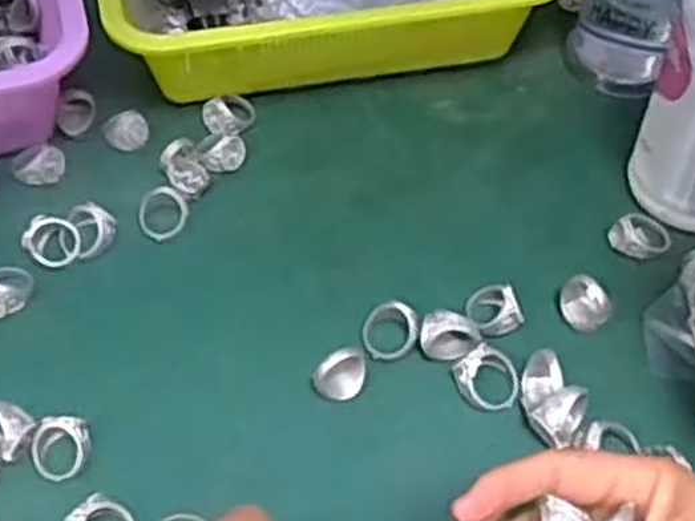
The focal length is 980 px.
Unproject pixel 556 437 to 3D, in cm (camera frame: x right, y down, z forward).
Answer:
(8.9, 7.6, 43.7)

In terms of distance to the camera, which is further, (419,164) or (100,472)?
(419,164)

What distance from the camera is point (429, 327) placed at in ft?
1.53

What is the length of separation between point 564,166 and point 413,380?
0.17 meters

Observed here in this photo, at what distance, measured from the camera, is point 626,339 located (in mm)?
483

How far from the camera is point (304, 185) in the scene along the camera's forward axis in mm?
544

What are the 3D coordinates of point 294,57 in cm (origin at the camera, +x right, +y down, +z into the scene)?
(-3.1, -11.9, 56.7)

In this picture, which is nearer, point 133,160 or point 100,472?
point 100,472

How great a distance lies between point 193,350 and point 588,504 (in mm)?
209

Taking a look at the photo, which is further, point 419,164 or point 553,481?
point 419,164

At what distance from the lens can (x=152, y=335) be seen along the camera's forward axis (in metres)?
0.49

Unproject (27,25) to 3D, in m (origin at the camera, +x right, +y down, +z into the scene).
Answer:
(-0.192, -0.140, 0.570)

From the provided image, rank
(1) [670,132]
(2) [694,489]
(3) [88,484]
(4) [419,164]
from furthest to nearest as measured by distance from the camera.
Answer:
(4) [419,164]
(1) [670,132]
(3) [88,484]
(2) [694,489]

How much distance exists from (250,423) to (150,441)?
0.04 m

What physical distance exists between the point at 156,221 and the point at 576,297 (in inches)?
8.56

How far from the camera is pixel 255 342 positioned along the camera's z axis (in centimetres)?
48.4

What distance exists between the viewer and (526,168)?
0.56 meters

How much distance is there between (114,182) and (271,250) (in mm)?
95

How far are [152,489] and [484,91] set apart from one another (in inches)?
11.87

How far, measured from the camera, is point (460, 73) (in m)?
0.59

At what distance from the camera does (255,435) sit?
44.7 centimetres

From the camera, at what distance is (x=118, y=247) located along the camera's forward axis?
1.673 ft

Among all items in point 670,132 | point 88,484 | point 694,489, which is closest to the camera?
point 694,489
